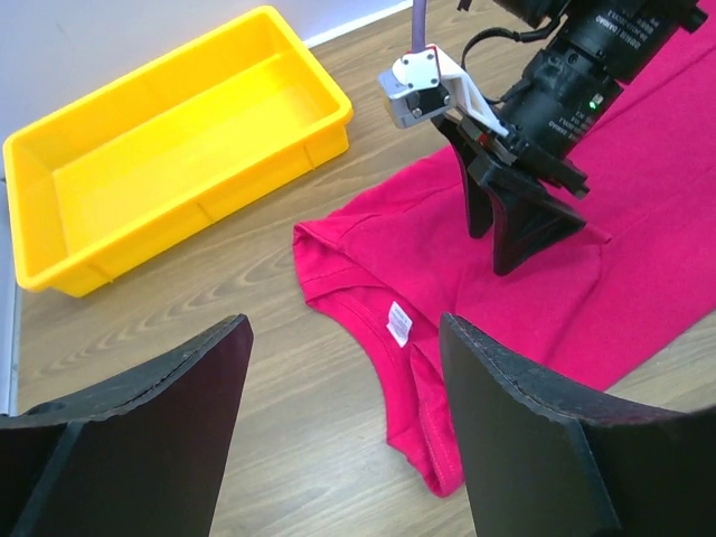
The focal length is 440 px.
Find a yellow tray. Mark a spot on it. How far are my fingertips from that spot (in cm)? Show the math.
Where the fingertips would meet: pixel (343, 322), depth ~ 14.9 cm
Yellow tray: pixel (135, 167), depth ~ 54.6 cm
Ahead = object depth - fingertip depth = 54.6 - 14.9 = 39.7 cm
Right of the fingertips ~ -27.7 cm
Down from the fingertips ~ -15.2 cm
Straight-line distance = sqrt(ahead**2 + right**2 + down**2) = sqrt(39.7**2 + (-27.7)**2 + (-15.2)**2) = 50.7 cm
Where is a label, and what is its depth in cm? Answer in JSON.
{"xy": [398, 321], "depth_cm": 36.1}
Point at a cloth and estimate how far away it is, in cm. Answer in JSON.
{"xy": [597, 302], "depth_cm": 35.8}
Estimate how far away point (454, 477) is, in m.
0.300
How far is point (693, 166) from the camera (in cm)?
40.1
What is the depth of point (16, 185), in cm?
49.0
